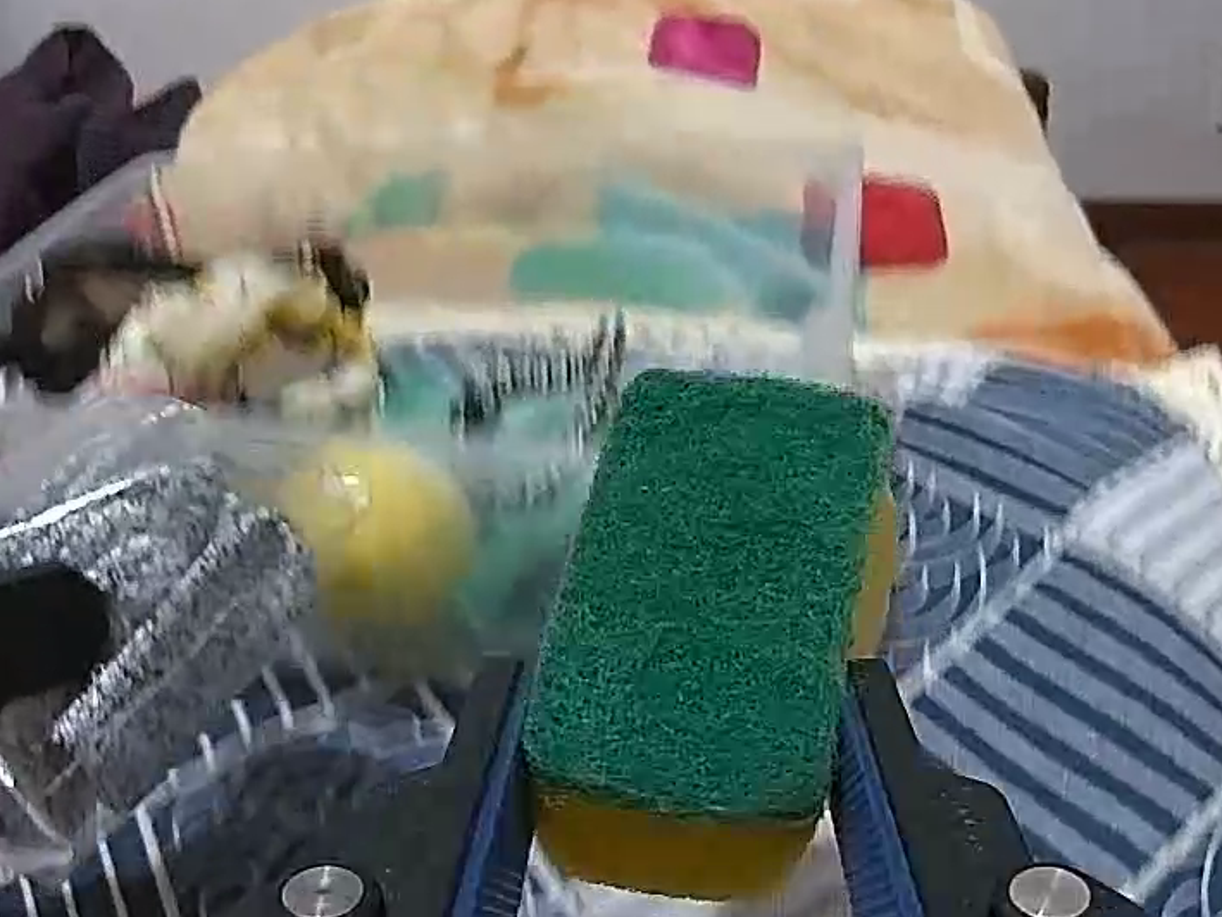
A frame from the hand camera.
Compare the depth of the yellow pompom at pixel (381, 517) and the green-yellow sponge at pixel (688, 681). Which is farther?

the yellow pompom

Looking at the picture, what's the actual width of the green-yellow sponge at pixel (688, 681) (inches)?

1.1 in

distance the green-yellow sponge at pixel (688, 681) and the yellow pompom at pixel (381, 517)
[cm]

12.0 cm

